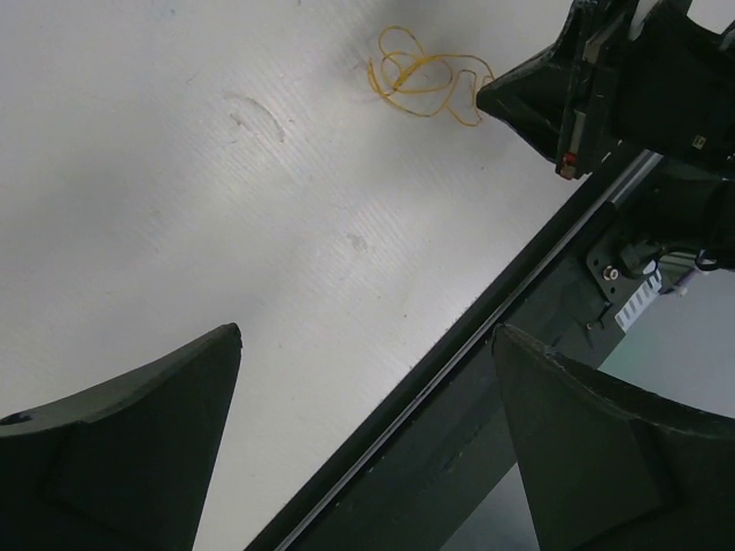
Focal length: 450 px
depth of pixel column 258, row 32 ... 28.4 cm
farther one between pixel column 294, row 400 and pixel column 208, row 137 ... pixel column 294, row 400
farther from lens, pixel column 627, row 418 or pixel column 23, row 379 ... pixel column 23, row 379
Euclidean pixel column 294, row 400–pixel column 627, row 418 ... 30.5 cm
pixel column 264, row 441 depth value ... 35.1 cm
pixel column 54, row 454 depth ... 6.2 cm
